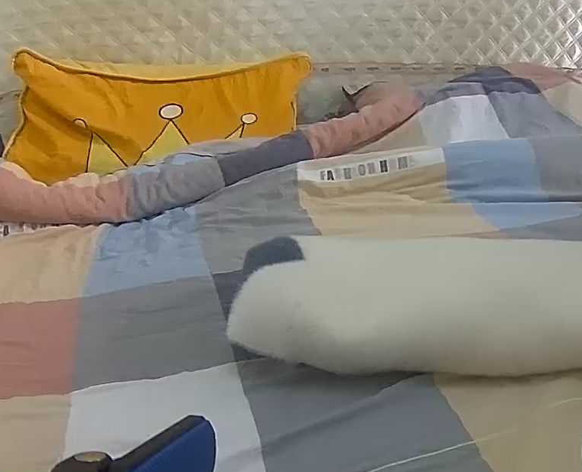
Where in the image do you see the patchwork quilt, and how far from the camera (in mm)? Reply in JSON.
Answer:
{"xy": [20, 344], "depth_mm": 603}

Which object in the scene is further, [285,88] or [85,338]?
[285,88]

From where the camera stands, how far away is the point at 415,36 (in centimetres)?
133.9

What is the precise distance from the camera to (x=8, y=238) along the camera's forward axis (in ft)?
2.734

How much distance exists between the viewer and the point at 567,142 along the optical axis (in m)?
0.972

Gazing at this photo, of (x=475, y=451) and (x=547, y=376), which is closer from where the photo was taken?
(x=475, y=451)

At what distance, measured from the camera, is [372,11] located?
51.47 inches

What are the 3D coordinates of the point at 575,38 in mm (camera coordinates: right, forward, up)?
(758, 1393, 570)

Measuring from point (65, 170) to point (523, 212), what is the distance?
84.1cm

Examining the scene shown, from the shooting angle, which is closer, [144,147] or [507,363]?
[507,363]

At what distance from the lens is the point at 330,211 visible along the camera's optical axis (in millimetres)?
881

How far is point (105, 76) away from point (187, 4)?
0.251m

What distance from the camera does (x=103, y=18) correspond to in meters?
1.223

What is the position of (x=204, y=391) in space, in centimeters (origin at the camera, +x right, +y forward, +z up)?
(-8.4, 52.1, -14.2)

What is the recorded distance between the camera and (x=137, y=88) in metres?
1.177

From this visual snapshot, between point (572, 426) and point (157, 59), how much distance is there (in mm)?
1158

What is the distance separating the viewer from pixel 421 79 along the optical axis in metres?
1.376

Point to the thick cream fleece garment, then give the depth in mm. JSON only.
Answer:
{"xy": [479, 310], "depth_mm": 493}

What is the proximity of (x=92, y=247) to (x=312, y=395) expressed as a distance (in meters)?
0.489
